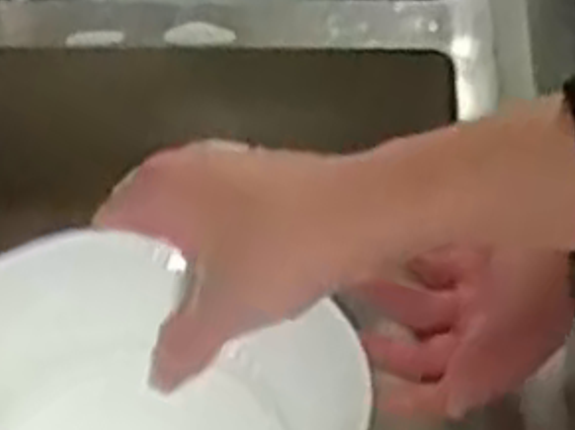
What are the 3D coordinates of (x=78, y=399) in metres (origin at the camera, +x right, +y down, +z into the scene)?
(-0.088, 0.078, 0.559)

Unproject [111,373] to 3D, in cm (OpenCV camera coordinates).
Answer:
(-7.3, 6.6, 55.3)

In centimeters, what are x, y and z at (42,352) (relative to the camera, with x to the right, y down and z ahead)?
(-10.1, 5.7, 54.8)

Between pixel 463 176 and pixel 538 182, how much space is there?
27 millimetres

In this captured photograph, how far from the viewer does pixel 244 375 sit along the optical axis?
56.5 centimetres

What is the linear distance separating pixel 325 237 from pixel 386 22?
0.493 metres

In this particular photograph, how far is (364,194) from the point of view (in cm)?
49.4

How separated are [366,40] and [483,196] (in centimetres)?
50.6

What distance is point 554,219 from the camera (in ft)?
1.559

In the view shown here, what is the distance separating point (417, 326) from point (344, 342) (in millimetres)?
184

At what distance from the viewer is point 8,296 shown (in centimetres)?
53.8

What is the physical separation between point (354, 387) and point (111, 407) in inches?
4.09

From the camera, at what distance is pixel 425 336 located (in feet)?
2.451

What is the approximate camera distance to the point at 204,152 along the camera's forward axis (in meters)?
0.514

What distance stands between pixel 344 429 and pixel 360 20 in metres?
0.448

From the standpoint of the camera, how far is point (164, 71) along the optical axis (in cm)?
118.9

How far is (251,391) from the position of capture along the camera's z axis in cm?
56.7

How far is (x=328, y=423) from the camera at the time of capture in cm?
57.9
